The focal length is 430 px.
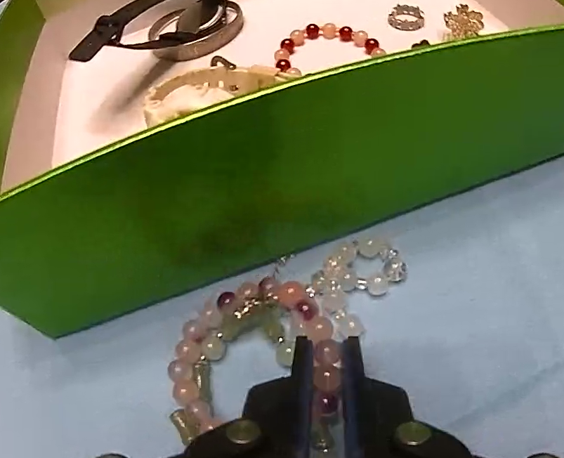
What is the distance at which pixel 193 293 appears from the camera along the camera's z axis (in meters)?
0.150

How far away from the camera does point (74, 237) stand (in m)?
0.108

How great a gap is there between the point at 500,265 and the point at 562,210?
41 mm

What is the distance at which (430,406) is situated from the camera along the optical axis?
11.8 centimetres

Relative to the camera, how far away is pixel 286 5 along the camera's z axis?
24.7cm

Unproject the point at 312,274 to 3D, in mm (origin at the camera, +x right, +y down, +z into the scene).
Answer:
(11, 16, 148)

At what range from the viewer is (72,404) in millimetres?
133

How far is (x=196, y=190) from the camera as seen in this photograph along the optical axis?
4.35 inches

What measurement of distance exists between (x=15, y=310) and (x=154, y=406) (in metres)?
0.057

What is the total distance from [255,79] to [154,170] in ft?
0.318

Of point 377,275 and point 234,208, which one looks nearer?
point 234,208

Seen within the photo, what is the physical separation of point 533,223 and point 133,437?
16.4cm

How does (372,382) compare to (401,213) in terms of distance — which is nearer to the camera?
(372,382)

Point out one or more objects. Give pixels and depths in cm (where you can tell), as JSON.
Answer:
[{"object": "pink bead bracelet", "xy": [253, 334]}, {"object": "red bead bracelet", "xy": [324, 39]}, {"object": "green box", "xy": [296, 165], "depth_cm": 11.5}, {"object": "cream bracelet", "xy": [204, 89]}, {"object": "metal bangle", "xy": [174, 22]}]

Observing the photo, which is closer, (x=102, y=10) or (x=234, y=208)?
(x=234, y=208)

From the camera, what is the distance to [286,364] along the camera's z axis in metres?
0.132

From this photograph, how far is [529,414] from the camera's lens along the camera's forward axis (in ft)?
0.361

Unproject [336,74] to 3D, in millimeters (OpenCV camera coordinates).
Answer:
(12, -35, 94)
